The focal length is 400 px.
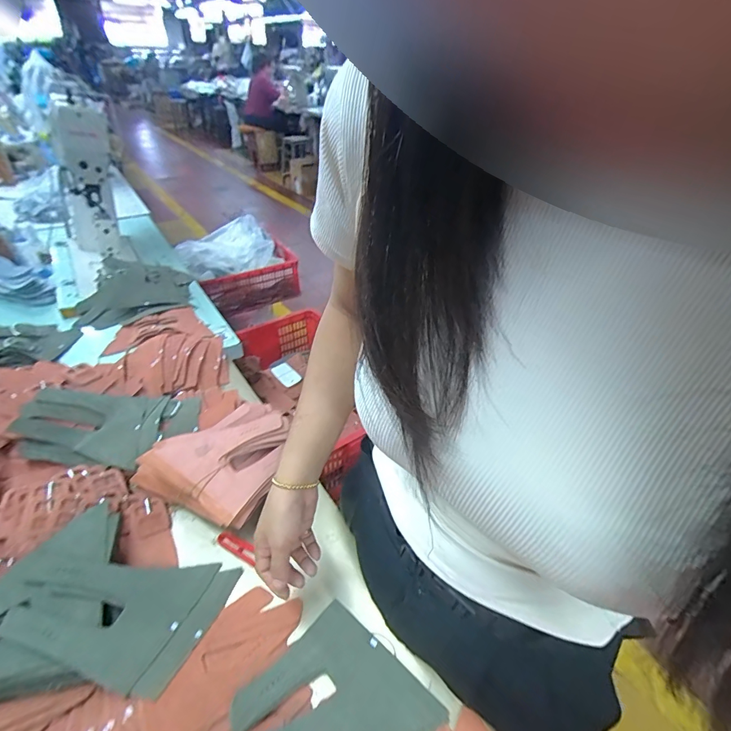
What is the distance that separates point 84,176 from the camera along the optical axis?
3.064ft

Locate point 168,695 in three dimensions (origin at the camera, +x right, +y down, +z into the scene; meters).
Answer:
(-0.198, 0.331, 0.396)

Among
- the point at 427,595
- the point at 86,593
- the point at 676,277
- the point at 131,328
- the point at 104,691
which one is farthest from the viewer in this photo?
the point at 131,328

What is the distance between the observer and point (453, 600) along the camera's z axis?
0.324 meters

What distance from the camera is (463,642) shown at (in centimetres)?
33.4

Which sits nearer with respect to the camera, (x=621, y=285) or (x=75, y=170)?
(x=621, y=285)

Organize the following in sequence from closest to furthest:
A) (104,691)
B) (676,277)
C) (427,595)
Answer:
(676,277), (427,595), (104,691)

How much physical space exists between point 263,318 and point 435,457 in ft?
5.716

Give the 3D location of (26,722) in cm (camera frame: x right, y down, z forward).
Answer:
(-32.4, 34.0, 37.7)

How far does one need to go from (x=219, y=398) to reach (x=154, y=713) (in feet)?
1.545

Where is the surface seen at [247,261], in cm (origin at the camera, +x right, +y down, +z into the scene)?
(-50.0, -44.0, 168.3)

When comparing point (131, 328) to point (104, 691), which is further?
point (131, 328)

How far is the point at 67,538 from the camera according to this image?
47.8 centimetres

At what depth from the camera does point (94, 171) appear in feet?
3.037

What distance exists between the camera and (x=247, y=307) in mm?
1730

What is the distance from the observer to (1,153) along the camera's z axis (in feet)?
6.194

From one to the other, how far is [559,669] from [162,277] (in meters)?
1.085

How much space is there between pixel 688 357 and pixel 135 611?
22.79 inches

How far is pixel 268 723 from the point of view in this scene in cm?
40.4

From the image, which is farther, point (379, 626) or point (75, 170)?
point (75, 170)

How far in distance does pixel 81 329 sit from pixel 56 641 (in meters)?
0.705

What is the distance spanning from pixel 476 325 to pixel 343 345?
0.905 ft

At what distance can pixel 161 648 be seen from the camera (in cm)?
44.1
